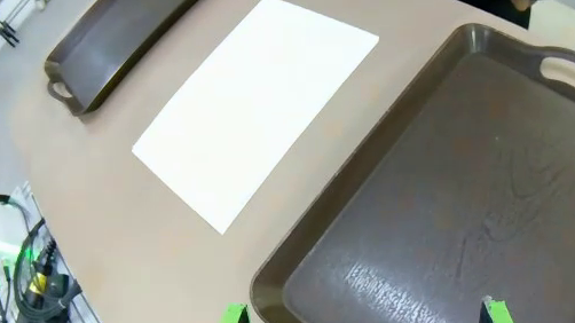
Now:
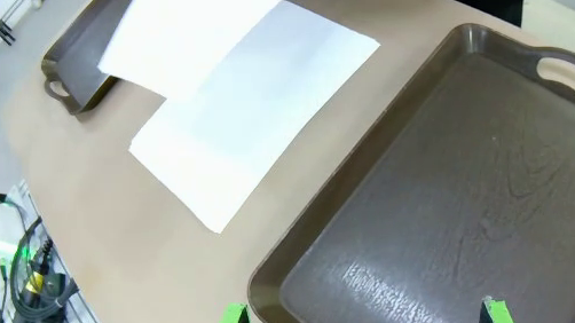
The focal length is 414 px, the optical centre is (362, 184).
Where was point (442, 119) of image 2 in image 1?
[445, 119]
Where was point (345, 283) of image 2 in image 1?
[348, 284]
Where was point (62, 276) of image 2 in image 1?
[65, 277]
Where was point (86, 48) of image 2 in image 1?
[89, 50]
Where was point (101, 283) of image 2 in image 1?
[104, 284]
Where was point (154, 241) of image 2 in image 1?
[156, 241]
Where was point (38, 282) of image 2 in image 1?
[41, 283]
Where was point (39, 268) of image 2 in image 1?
[42, 269]
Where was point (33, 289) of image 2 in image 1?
[37, 290]
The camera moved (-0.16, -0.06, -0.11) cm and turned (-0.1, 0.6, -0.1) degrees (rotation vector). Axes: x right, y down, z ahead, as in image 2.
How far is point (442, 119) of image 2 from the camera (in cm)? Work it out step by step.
Match in image 1: (445, 119)
Lens distortion: small
Corrected for the turn = (445, 119) rotated by (0.1, -0.6, 0.1) degrees = (441, 119)
Disparity in x = 441 − 442 = -1 px, too small to triangulate
Estimated depth ≈ 42.3 cm
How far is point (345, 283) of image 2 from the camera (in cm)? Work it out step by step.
Match in image 1: (348, 284)
Lens distortion: small
Corrected for the turn = (348, 284) rotated by (0.1, -0.6, 0.1) degrees = (343, 283)
Disparity in x = 343 − 345 = -2 px, too small to triangulate
Estimated depth ≈ 37.6 cm
